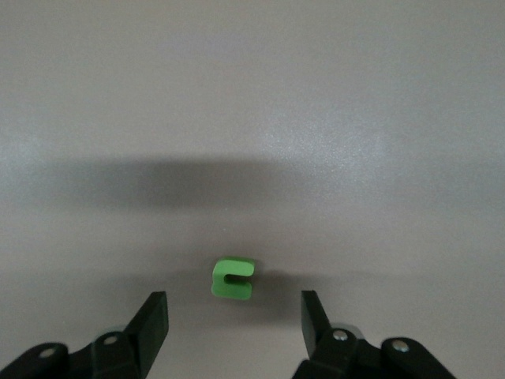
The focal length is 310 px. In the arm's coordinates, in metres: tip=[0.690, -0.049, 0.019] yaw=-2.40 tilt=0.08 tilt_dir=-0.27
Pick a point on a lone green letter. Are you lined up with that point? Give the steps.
Lone green letter: pixel (221, 279)
Where the gripper would land: (236, 293)
Gap right in the image ≈ -0.007 m
Gap up in the image ≈ 0.008 m
Image right, in the arm's axes = (cos(yaw), sin(yaw)) = (cos(-2.40), sin(-2.40)) = (-0.737, -0.675)
Image up, in the arm's axes = (-sin(yaw), cos(yaw)) = (0.675, -0.737)
Move = gap right · image right + gap up · image up = -0.007 · (-0.737, -0.675) + 0.008 · (0.675, -0.737) = (0.011, -0.001) m
New position = tip + move = (0.690, -0.049) + (0.011, -0.001) = (0.701, -0.050) m
Length of the move = √(0.011² + (-0.001)²) = 0.011 m
Lined up (within 0.02 m)? 0.011 < 0.02, so yes
